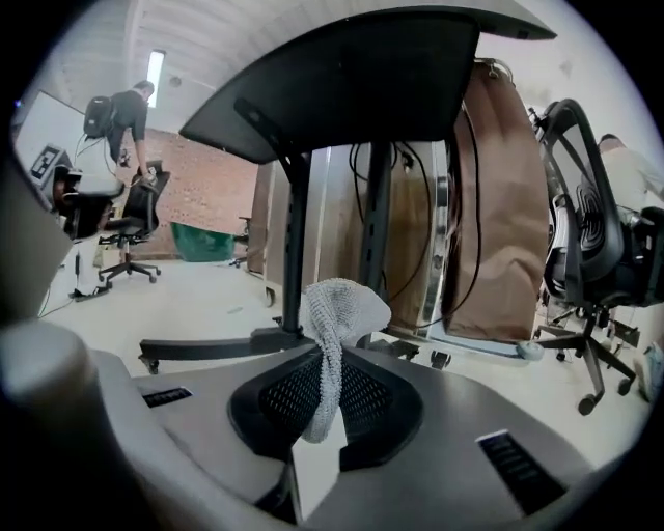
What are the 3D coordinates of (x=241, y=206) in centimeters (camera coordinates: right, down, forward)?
(-244.5, -154.8, 372.6)

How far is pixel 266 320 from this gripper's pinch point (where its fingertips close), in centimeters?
83.6

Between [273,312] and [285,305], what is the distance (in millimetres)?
578

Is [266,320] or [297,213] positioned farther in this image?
[266,320]

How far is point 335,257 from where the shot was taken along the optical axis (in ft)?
1.711

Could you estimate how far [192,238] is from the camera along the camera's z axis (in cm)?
234.0

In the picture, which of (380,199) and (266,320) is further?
(266,320)

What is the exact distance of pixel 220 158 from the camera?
3010 mm

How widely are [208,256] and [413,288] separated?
3.490 meters

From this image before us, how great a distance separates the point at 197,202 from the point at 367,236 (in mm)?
4210

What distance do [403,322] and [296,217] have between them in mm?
417

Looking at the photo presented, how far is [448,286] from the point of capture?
35.4 centimetres

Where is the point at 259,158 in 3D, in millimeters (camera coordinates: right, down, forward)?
(-212, -312, 384)

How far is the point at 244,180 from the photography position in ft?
12.019

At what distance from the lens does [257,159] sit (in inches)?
15.35

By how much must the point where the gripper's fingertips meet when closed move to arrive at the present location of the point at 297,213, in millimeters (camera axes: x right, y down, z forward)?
(-85, -188, 287)

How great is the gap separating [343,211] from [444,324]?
0.456 metres

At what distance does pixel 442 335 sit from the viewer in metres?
0.367

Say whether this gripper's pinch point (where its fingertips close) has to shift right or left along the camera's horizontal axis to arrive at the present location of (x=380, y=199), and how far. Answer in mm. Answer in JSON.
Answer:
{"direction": "right", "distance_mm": 110}

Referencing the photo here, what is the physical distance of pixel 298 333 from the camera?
44.7 centimetres

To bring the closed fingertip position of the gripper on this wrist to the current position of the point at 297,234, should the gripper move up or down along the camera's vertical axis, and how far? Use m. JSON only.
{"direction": "up", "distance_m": 0.131}

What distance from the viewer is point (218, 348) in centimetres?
35.7

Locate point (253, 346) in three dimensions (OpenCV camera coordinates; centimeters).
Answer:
(-23.0, 24.2, 40.0)

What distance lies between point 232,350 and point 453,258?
2.132ft
